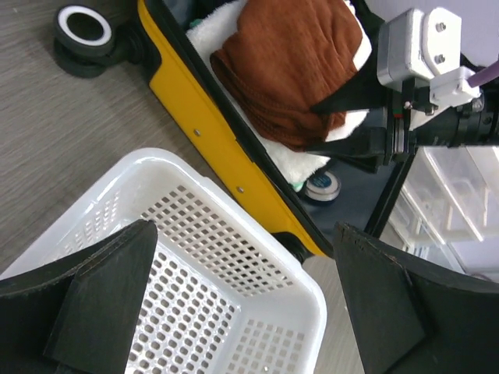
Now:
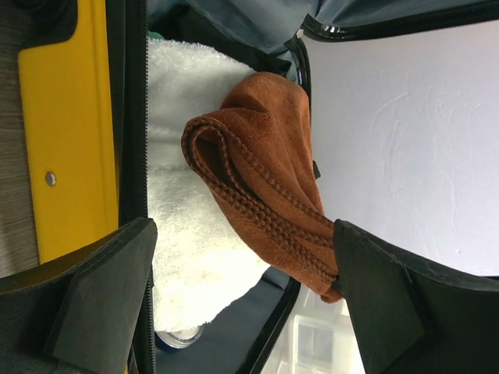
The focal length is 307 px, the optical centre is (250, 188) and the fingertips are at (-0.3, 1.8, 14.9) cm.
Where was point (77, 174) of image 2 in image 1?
[205, 122]
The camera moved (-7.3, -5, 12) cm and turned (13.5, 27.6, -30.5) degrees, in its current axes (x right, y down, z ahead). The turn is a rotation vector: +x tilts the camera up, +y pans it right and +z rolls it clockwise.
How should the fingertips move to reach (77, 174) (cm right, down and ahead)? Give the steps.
Same point in image 1: (205, 122)
Lens distortion: small
Without the rotation = (205, 122) rotated by (-13.5, -27.6, 30.5) degrees = (70, 130)
Shift in y = 130 - 174 = -44 px
Pixels from centre = 130 - 188 = -58 px
Depth = (focal length * move down - pixels from centre * move ahead) / shift = (307 * (-5) - (-58) * 12) / (-44) = (-1535 - (-696)) / (-44) = -839 / (-44) = 19.1 cm
Right of the camera = (x - centre x) * depth / focal length = (77 - 250) * 19.1 / 307 = -10.8 cm
Down from the camera = (y - centre y) * depth / focal length = (174 - 188) * 19.1 / 307 = -0.9 cm
From the fingertips = (right, down, depth) - fingertips = (-10.8, -0.9, 19.1) - (-0.3, 1.8, 14.9) = (-10.5, -2.7, 4.2) cm
Between the fingers? no
